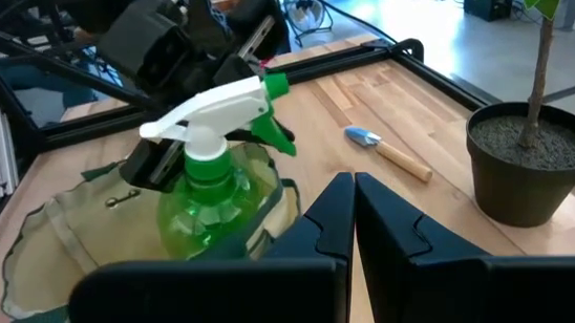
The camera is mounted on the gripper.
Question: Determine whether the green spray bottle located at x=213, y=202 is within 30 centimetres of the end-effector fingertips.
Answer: Yes

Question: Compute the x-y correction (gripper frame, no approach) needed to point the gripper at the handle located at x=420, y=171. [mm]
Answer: The gripper should go 109 millimetres right and 146 millimetres down.

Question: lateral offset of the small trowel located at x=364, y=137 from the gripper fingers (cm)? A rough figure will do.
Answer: Approximately 5 centimetres right.

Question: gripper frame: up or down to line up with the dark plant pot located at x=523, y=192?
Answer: It's down in the gripper's frame.

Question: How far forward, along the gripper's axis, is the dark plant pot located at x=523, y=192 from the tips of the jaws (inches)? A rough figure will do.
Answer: 7 inches from the fingertips.

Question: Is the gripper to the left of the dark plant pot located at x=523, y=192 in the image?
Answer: Yes

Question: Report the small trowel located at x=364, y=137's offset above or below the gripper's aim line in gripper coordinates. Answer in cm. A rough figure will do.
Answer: It's 13 centimetres down.

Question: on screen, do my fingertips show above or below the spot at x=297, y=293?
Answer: In the shot, the fingertips are above the spot at x=297, y=293.

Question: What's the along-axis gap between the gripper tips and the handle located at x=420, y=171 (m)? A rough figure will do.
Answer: 0.30 metres from the fingertips.

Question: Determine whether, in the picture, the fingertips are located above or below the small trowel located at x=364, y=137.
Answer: In the picture, the fingertips are below the small trowel located at x=364, y=137.

